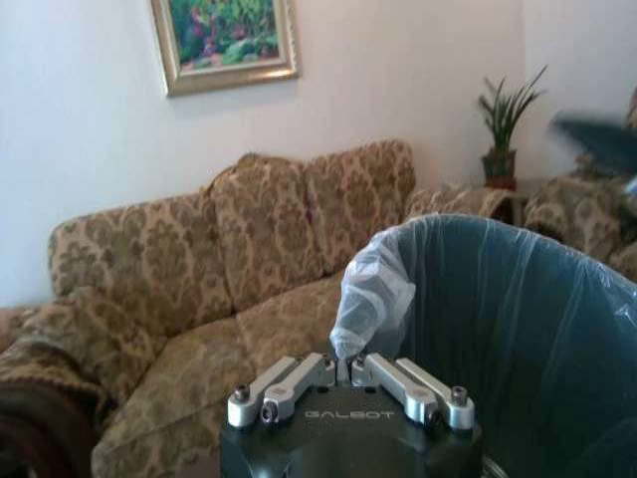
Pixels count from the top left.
Q1. What's the distance from my viewpoint to the trash bin at column 518, row 329?
Options: 0.29 m | 0.58 m
A1. 0.29 m

Q2. distance camera the spot at pixel column 519, row 253
Options: 0.88 m | 0.29 m | 0.17 m | 0.50 m
A2. 0.29 m

Q3. Which object has the greater depth, the spot at pixel column 106, row 207 or the spot at pixel column 427, row 316?
Options: the spot at pixel column 106, row 207 | the spot at pixel column 427, row 316
A3. the spot at pixel column 106, row 207

